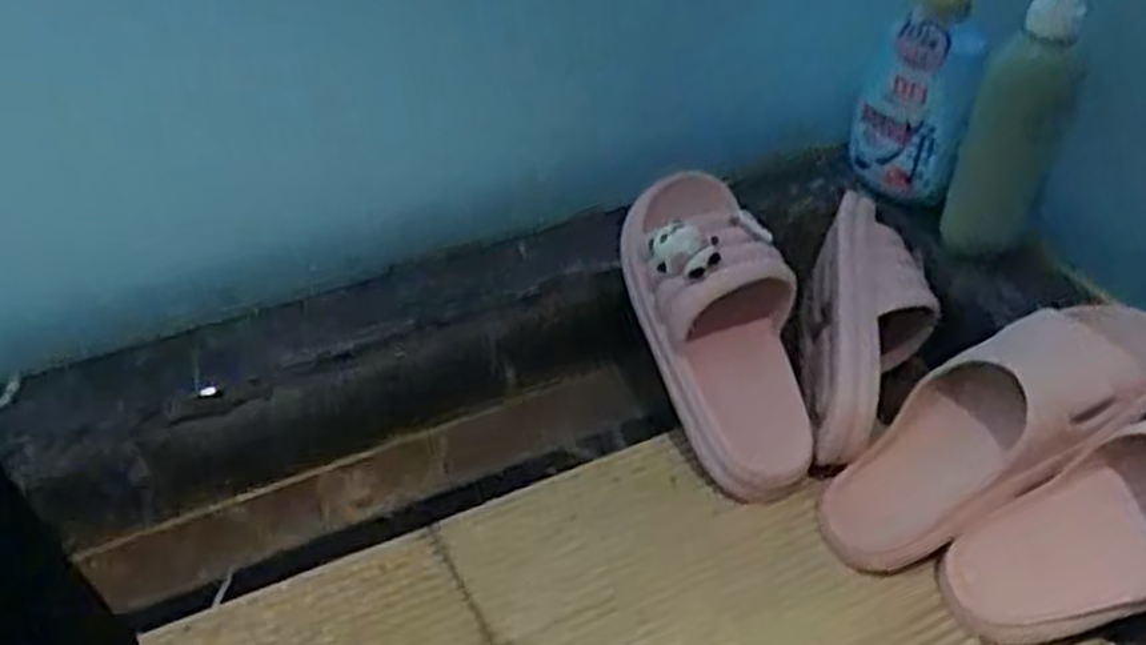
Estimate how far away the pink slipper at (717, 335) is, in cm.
73.8
